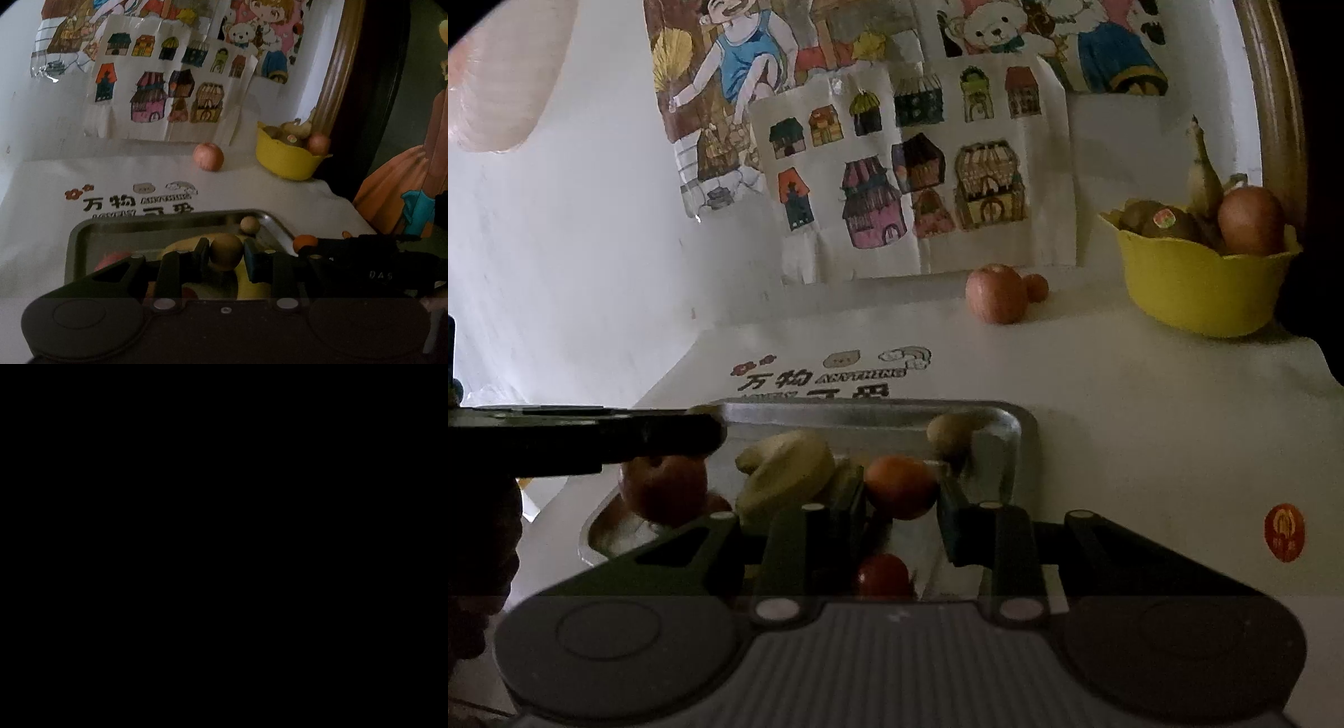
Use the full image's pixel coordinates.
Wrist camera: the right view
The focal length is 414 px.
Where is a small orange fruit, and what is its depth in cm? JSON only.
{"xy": [900, 487], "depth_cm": 13.1}
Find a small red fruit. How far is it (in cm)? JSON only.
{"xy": [883, 576], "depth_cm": 17.7}
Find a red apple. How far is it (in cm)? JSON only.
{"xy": [663, 487], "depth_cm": 23.1}
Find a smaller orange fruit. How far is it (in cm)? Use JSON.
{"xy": [1036, 287], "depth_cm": 43.7}
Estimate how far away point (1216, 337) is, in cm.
30.3
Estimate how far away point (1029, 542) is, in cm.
7.9
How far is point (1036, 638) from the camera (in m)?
0.048
